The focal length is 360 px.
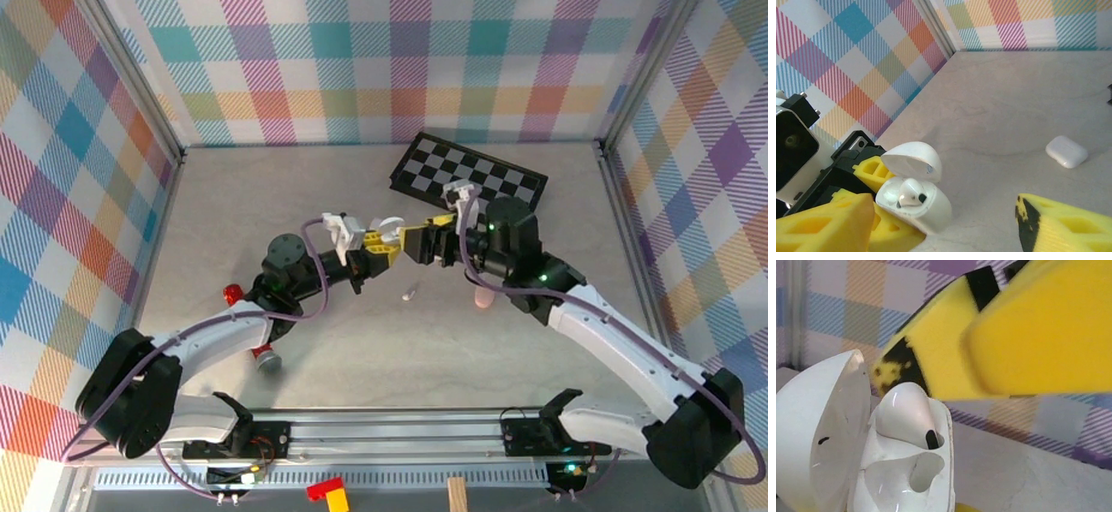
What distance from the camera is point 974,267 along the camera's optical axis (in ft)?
2.20

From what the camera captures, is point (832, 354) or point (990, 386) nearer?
point (990, 386)

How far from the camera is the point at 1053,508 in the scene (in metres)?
0.52

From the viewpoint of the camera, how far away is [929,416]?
3.23 inches

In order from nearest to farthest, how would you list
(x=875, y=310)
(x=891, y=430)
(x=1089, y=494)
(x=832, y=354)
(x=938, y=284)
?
(x=891, y=430), (x=1089, y=494), (x=938, y=284), (x=875, y=310), (x=832, y=354)

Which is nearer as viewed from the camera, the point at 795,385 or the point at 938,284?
the point at 795,385

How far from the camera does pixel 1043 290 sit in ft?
0.22

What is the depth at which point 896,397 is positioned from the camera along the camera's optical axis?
80mm

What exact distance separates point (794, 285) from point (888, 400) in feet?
2.55

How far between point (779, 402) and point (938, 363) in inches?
3.47

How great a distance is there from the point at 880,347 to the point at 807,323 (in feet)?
0.63

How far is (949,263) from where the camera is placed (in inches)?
26.80

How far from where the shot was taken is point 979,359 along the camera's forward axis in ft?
0.24

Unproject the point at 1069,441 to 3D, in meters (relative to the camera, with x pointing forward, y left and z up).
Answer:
(0.723, -0.241, -0.107)

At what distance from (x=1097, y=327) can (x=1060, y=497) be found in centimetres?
52.4

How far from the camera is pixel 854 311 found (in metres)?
0.77

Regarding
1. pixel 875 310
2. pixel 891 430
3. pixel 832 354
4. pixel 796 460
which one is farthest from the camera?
pixel 832 354

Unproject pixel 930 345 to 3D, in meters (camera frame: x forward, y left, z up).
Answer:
(0.146, 0.006, 0.016)

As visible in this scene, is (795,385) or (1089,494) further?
(1089,494)

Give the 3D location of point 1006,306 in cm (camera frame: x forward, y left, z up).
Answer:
(7.1, -1.2, 1.5)

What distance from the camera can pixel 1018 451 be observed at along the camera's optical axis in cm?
63.7

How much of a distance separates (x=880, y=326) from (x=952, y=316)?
24.88 inches
